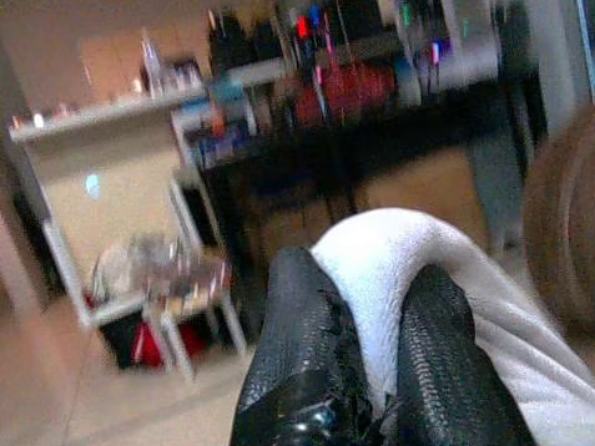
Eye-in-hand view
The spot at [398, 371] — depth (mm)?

67 mm

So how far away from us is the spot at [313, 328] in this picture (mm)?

68 mm

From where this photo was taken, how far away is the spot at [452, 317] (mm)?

71 mm

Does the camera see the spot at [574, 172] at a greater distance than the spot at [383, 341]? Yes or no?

Yes

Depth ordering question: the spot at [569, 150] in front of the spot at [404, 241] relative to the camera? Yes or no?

No

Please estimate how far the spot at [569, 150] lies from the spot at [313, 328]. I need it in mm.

589 mm

